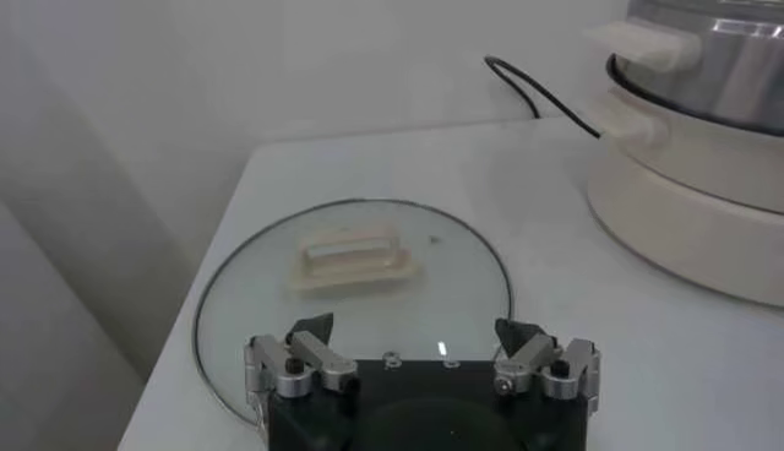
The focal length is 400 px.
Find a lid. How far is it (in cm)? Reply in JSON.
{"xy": [385, 264], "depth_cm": 34.5}
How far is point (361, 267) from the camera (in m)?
0.343
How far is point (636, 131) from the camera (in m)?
0.321
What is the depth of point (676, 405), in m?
0.272
